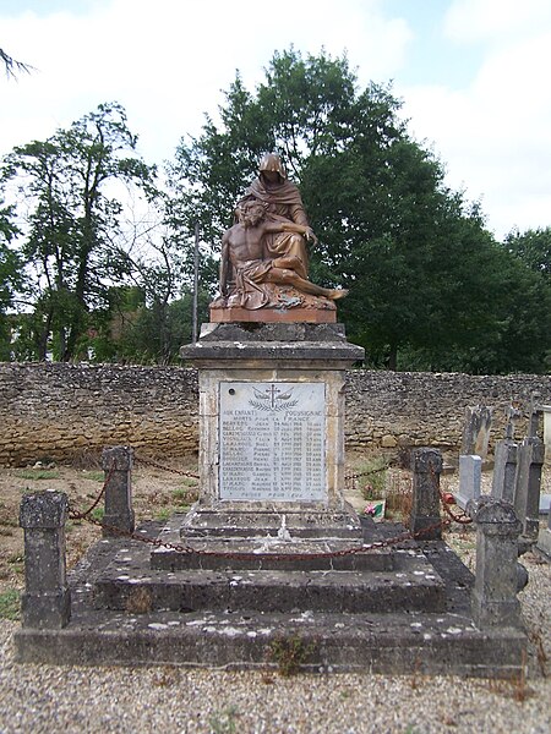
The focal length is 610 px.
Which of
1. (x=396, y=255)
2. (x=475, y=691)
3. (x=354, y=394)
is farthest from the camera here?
(x=396, y=255)

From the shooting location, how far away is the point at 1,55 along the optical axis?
7230 millimetres

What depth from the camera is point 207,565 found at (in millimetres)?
5043

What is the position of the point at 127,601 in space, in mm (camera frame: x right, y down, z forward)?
(-1130, 1795, 4652)

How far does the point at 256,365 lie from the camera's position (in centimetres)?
538

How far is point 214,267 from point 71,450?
36.4ft

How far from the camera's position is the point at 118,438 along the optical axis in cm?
1359

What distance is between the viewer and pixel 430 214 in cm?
2262

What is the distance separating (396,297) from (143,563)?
716 inches

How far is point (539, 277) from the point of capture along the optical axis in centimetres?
3159

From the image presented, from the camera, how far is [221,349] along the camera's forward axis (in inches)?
209

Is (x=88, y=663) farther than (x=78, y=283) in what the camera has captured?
No

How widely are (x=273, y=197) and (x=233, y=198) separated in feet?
58.0

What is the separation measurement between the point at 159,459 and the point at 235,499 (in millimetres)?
8827

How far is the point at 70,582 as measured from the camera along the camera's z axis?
5.21m

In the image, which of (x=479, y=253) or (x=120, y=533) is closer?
(x=120, y=533)

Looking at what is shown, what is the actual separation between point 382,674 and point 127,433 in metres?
10.3

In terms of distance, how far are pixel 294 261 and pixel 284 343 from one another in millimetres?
820

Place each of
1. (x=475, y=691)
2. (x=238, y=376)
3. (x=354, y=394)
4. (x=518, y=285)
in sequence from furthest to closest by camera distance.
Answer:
(x=518, y=285), (x=354, y=394), (x=238, y=376), (x=475, y=691)

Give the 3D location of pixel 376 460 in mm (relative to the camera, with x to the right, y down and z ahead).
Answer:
(2171, 2013, 13062)

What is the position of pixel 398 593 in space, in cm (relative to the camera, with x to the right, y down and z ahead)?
(95, 176, 470)

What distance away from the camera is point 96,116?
2258 cm
